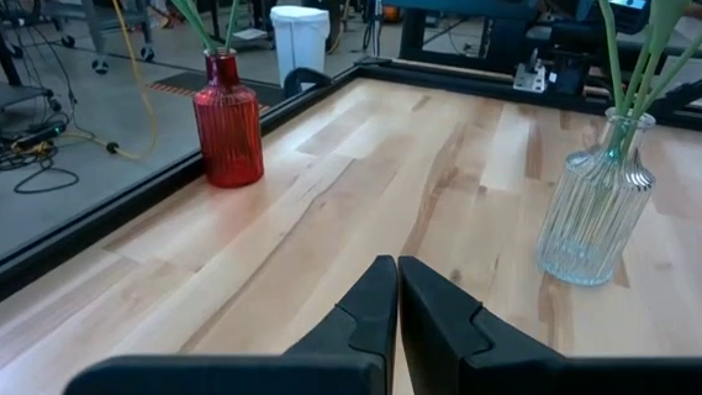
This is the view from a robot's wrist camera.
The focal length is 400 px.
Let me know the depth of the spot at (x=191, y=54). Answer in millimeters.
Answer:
3934
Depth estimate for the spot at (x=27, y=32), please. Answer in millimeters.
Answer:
3660
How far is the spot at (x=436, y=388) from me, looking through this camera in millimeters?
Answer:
71
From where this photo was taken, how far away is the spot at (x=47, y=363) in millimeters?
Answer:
235
